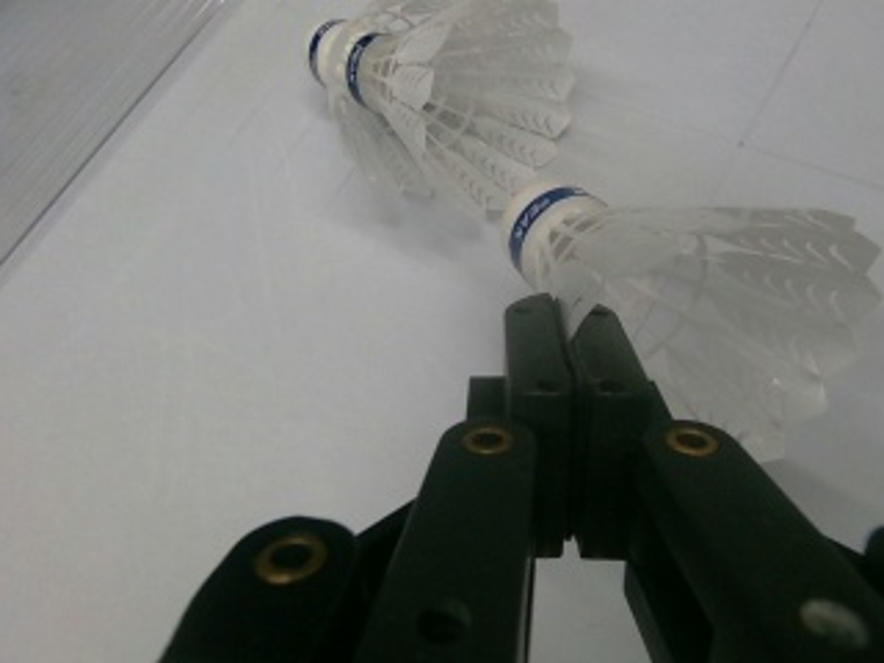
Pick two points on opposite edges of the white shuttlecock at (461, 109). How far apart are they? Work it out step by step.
True span ~ 8.1 cm
Endpoints: (332, 109), (567, 109)
Span in the image = 567 - 332 = 235 px
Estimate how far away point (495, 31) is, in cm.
18.3
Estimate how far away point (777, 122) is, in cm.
18.8
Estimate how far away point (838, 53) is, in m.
0.192
